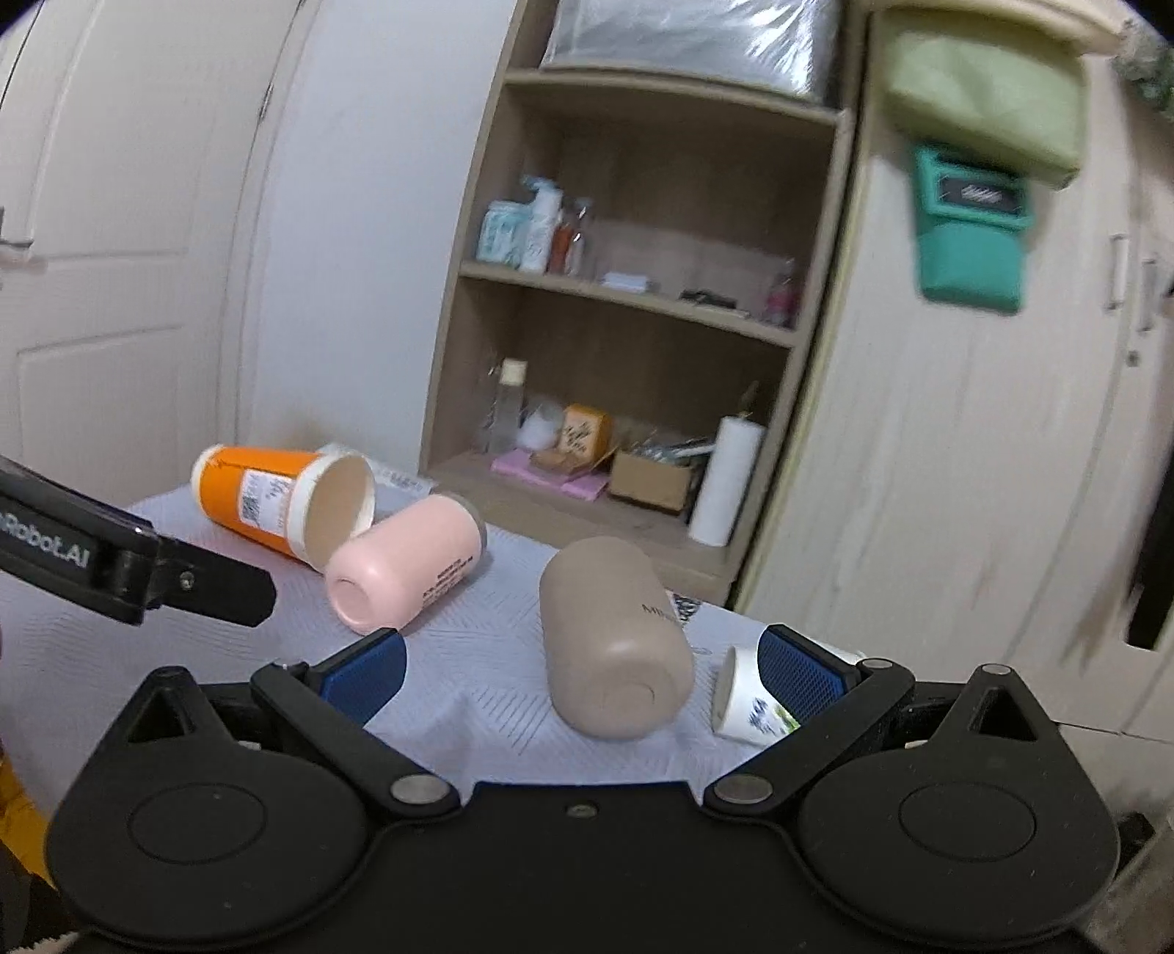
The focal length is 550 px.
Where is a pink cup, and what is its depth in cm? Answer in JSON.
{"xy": [404, 566], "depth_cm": 29.8}
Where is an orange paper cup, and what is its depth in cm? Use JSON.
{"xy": [272, 507], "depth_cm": 31.9}
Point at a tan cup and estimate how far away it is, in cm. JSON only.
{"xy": [617, 646], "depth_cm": 25.4}
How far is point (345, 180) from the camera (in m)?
1.087
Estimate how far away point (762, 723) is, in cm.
26.9
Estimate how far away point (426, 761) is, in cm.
23.4
